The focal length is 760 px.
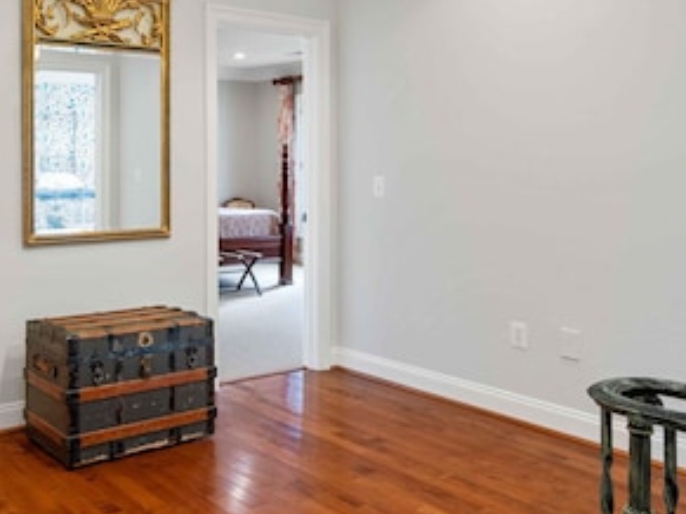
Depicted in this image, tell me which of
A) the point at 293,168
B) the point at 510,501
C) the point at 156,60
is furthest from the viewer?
the point at 293,168

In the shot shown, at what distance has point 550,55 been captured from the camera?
13.1 ft

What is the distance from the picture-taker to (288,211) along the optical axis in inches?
351

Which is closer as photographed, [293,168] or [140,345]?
[140,345]

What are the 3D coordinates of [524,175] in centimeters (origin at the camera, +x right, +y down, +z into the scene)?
(89, -43, 416)

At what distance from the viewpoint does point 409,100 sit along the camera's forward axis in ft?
15.2

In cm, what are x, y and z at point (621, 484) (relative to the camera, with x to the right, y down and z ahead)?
(108, 90, 354)

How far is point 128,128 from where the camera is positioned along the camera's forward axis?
3.96 meters

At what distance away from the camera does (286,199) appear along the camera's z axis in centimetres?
893

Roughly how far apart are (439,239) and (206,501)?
2127 mm

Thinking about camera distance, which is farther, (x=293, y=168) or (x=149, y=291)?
(x=293, y=168)

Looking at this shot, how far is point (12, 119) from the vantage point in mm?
3478

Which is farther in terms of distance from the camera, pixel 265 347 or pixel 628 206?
pixel 265 347

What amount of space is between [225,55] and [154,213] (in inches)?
214

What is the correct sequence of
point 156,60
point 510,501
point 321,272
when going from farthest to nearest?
point 321,272
point 156,60
point 510,501

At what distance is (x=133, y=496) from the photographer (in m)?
3.04

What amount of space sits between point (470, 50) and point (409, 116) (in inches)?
21.3

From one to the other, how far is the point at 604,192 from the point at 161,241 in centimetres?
222

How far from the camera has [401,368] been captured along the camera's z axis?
482 cm

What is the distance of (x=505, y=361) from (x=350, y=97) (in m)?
1.85

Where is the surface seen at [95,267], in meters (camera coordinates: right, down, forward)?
(-1.30, 0.06, 3.89)

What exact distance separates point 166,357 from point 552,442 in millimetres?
1878

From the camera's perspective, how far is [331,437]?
386cm
